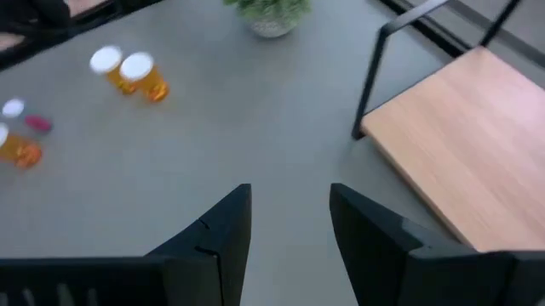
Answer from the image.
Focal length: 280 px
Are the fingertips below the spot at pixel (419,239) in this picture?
No.
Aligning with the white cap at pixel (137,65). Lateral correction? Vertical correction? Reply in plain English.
The in-plane displacement between the gripper axis and the white cap at pixel (137,65) amounts to 0.204 m to the left and 0.033 m up.
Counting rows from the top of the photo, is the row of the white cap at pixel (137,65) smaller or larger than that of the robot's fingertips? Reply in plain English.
The row number is smaller for the white cap at pixel (137,65).
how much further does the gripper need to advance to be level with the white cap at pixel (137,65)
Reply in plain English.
Counting only the direction the gripper points, the white cap at pixel (137,65) is ahead of the jaw tips by 0.320 m.
